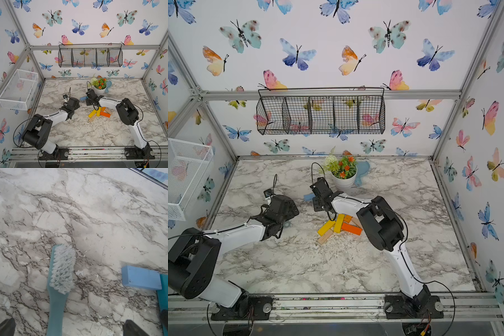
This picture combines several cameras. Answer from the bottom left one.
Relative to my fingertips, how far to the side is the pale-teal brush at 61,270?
Left 0.8 cm
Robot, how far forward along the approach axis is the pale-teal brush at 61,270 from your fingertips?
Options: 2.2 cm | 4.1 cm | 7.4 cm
7.4 cm
